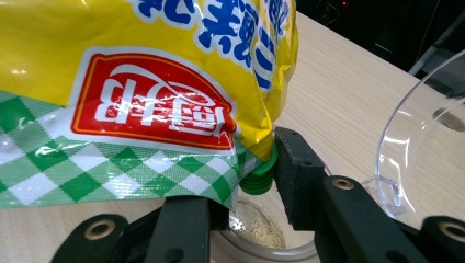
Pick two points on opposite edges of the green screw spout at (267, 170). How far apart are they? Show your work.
True size ≈ 1.9 cm
Edges: (248, 193), (278, 157)
Apparent size = √((278 - 248)² + (193 - 157)²) = 47 px
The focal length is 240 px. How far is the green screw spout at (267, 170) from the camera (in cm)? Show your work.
Depth = focal length × true size / apparent size = 240 × 1.9 / 47 = 9.7 cm
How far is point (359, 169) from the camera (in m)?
0.258
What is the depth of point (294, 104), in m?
0.313
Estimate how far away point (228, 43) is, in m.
0.067
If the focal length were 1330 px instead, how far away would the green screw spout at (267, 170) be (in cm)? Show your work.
Depth = focal length × true size / apparent size = 1330 × 1.9 / 47 = 53.8 cm
